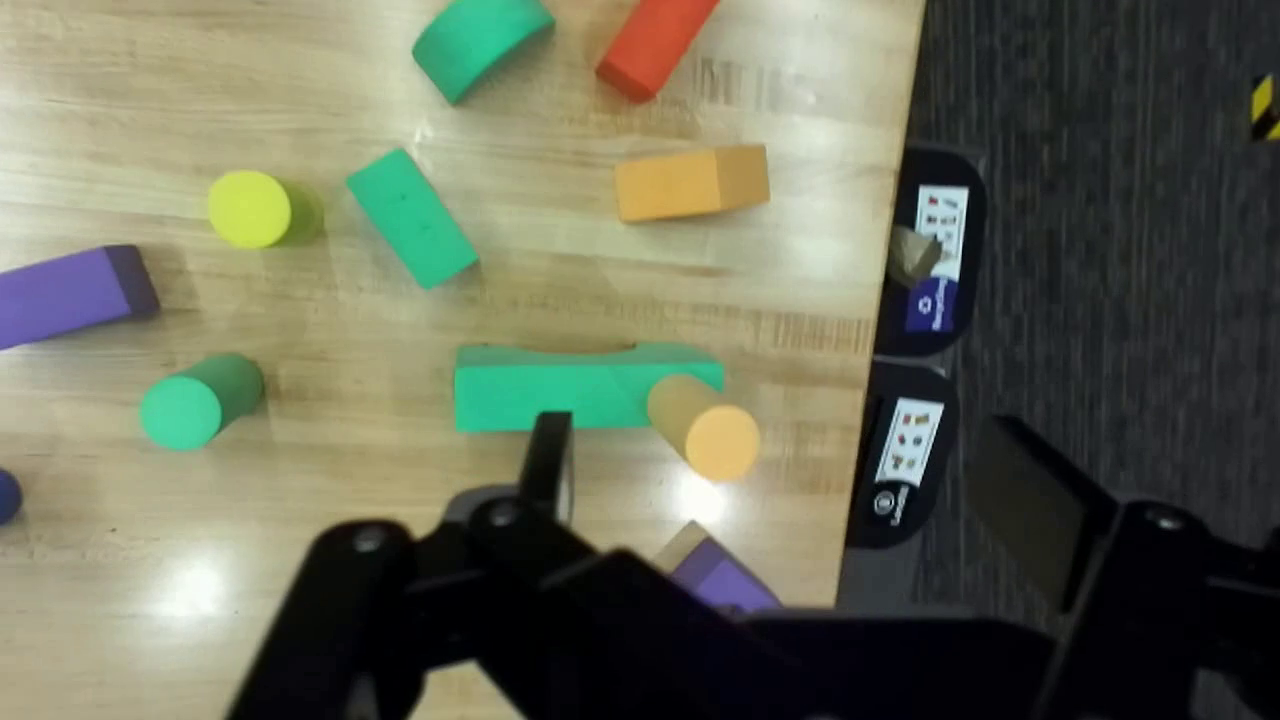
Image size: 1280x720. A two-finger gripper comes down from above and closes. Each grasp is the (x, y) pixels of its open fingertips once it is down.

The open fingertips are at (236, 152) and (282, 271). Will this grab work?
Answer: Yes

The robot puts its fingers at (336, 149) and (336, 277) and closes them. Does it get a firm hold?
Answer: No

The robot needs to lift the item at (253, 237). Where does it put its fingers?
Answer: [[198, 218], [340, 212]]

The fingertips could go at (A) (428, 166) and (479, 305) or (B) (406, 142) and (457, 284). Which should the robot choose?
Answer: B

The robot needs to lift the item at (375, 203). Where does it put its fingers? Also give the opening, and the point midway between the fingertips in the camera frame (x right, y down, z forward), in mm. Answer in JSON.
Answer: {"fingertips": [[374, 248], [459, 194]], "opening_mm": 59, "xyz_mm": [-133, -83, 436]}

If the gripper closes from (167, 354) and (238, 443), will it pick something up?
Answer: Yes

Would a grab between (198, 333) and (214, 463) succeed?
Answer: Yes

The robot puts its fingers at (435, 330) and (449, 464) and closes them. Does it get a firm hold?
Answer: No

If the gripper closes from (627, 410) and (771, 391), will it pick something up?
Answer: Yes

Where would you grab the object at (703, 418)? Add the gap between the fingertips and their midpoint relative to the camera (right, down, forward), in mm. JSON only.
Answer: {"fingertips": [[568, 320], [577, 450]], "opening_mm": 79, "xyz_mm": [-40, 16, 433]}

